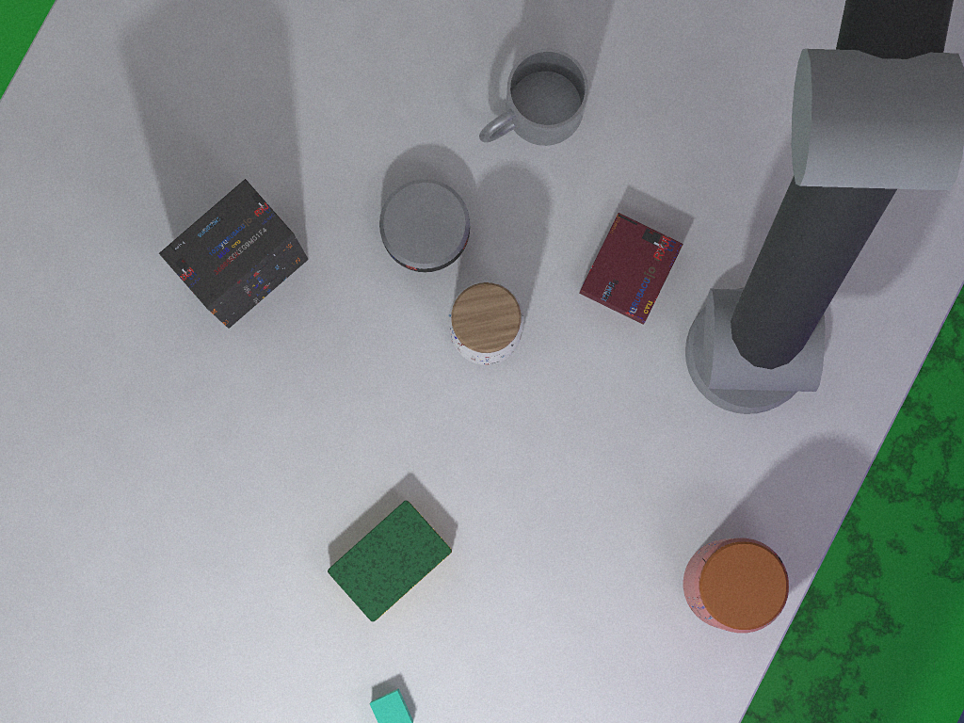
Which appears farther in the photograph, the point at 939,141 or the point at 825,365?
the point at 825,365

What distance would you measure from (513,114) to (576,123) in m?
0.068

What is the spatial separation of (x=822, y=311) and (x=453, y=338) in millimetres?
374

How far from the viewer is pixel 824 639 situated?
108.82 inches

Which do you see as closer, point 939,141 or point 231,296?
point 939,141

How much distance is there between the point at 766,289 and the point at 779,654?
1.166 metres

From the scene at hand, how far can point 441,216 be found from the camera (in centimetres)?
200.9

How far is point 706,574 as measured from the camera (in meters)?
1.881

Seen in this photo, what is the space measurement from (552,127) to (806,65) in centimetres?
61.7

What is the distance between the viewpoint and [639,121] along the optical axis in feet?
6.735

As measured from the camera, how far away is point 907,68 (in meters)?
1.349

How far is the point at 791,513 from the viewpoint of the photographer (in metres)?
2.019

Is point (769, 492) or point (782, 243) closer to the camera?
point (782, 243)

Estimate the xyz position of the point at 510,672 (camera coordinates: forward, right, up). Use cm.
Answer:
(200.5, 2.7, -29.1)

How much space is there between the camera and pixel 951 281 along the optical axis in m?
2.039

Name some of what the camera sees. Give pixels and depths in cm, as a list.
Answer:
- box (235, 254): 187.6 cm

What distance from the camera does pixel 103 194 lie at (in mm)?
2046

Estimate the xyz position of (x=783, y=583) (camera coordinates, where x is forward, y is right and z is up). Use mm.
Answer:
(1881, 265, -195)
